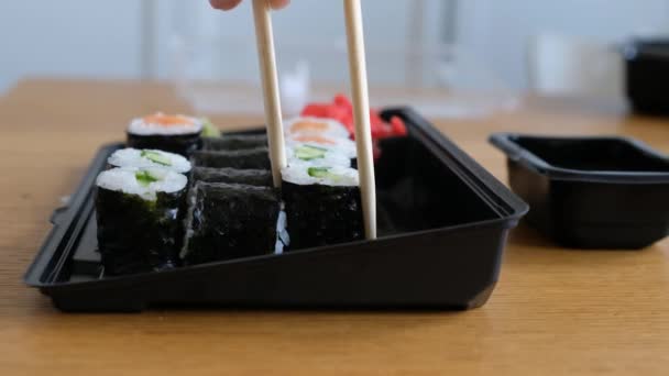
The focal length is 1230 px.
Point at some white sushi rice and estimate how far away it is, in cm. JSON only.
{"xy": [138, 188], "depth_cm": 37.8}
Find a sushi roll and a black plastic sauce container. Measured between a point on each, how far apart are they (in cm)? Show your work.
Sushi roll: at (139, 219), depth: about 37.7 cm
Black plastic sauce container: at (590, 188), depth: about 42.7 cm
Difference in the image plane: about 14.9 cm
Depth difference = 42.7 - 37.7 = 5.0 cm
Distance = sqrt(difference in the image plane^2 + depth difference^2) = sqrt(14.9^2 + 5.0^2) = 15.7 cm
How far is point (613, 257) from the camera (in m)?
0.439
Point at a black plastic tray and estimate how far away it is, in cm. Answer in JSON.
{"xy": [382, 272], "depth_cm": 36.6}
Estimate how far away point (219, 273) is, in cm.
36.1
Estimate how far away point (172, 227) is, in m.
0.382
